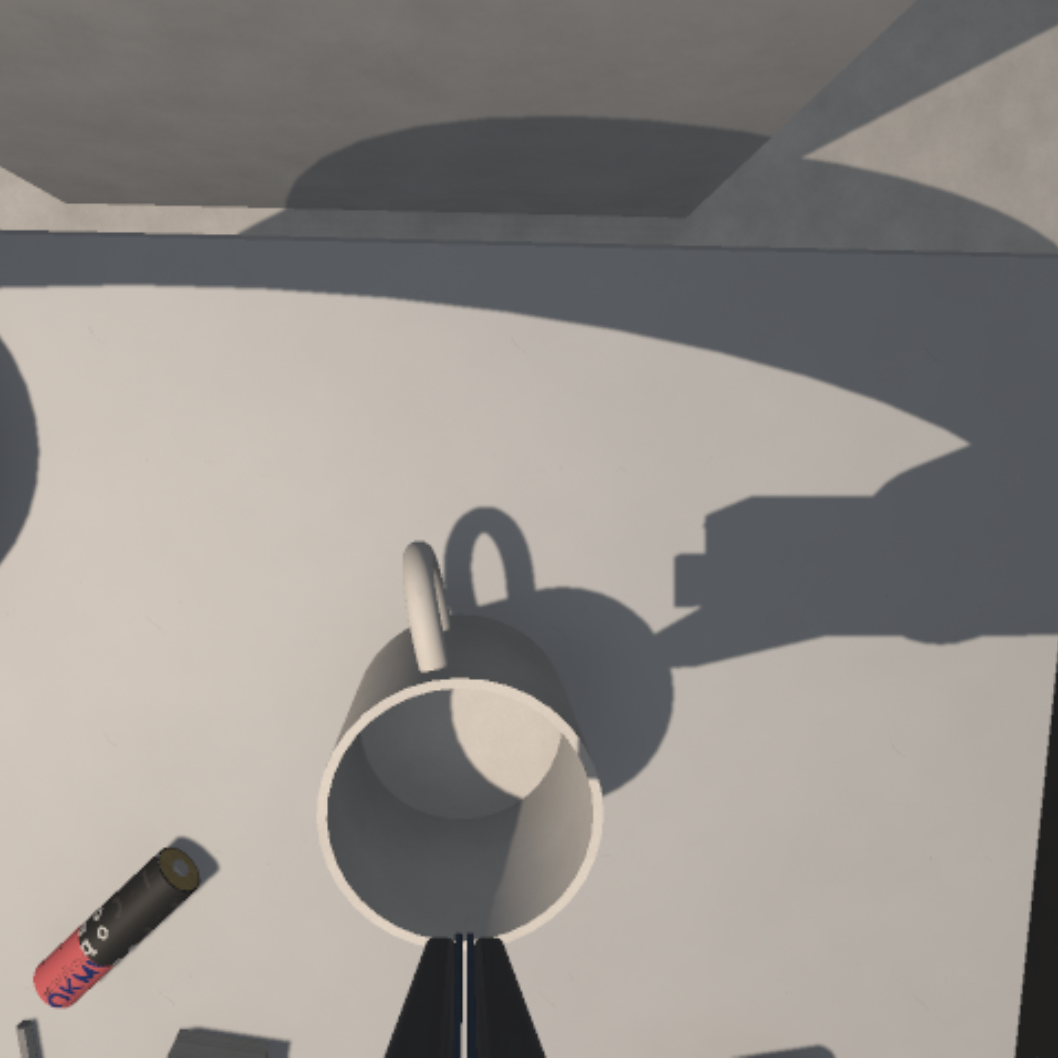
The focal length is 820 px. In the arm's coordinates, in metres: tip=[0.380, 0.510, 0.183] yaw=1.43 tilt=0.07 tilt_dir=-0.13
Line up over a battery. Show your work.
Battery: at (116, 928)
Where the gripper would land: (464, 701)
Gap right in the image ≈ -0.132 m
Gap up in the image ≈ -0.084 m
Image right, in the arm's axes = (cos(yaw), sin(yaw)) = (cos(1.43), sin(1.43)) = (0.140, 0.990)
Image up, in the arm's axes = (-sin(yaw), cos(yaw)) = (-0.990, 0.140)
Move = gap right · image right + gap up · image up = -0.132 · (0.140, 0.990) + (-0.084) · (-0.990, 0.140) = (0.065, -0.142) m
Goal = tip + move = (0.380, 0.510) + (0.065, -0.142) = (0.445, 0.368) m
Length of the move = √(0.065² + (-0.142)²) = 0.156 m
Lined up before the move (within 0.02 m)? 0.156 ≥ 0.02, so no
